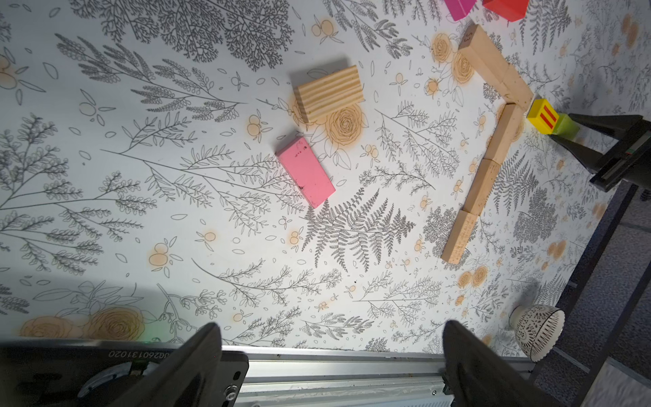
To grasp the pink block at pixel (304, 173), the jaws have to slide left.
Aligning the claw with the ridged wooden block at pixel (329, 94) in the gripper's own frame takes 0.0 cm right and 7.7 cm up.
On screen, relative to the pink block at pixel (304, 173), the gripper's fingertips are lower.
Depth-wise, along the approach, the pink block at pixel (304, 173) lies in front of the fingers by 13.8 cm.
